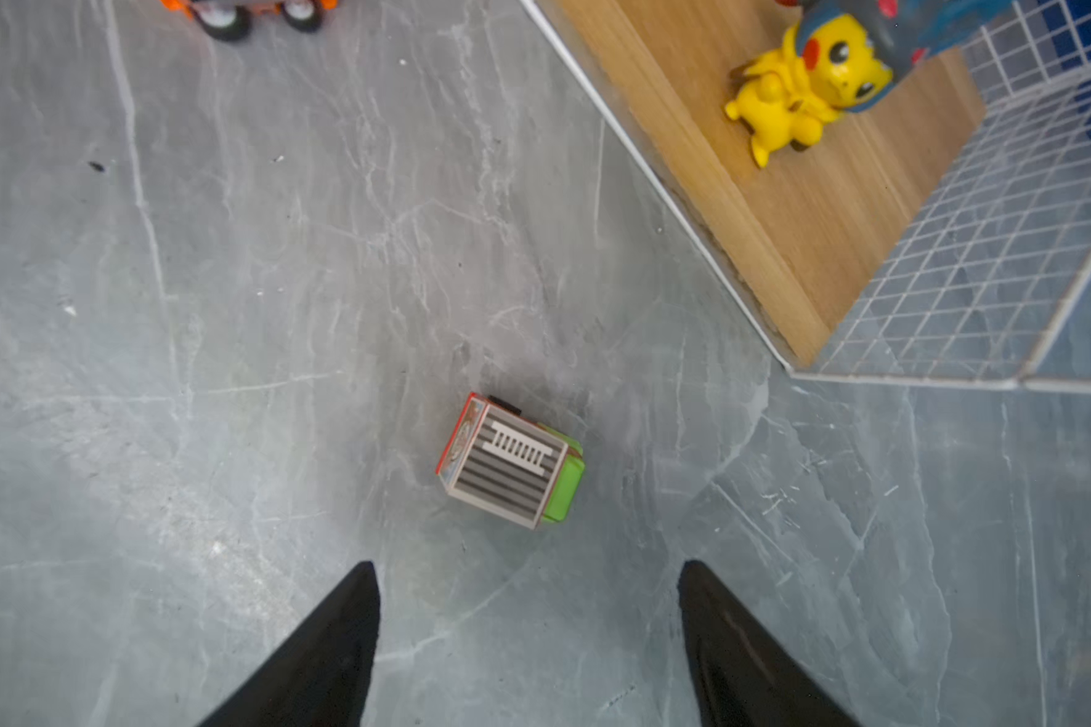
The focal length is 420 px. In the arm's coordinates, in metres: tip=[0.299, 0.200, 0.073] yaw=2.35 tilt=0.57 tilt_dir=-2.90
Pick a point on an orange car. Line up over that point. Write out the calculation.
Orange car: at (220, 23)
Where the gripper would land: (473, 493)
Offset right in the picture ~ -0.077 m
Offset up in the picture ~ 0.142 m
Picture right, in the arm's axes = (cos(yaw), sin(yaw)) = (cos(2.35), sin(2.35)) = (-0.703, 0.711)
Picture up, in the arm's axes = (-sin(yaw), cos(yaw)) = (-0.711, -0.703)
Move = offset right * picture right + offset up * picture up = -0.077 * (-0.703, 0.711) + 0.142 * (-0.711, -0.703) = (-0.047, -0.155) m
Target = tip + move = (0.299, 0.200) + (-0.047, -0.155) = (0.252, 0.045) m
Length of the move = sqrt((-0.047)**2 + (-0.155)**2) = 0.162 m
Lined up before moving (within 0.02 m)? 0.162 >= 0.02, so no
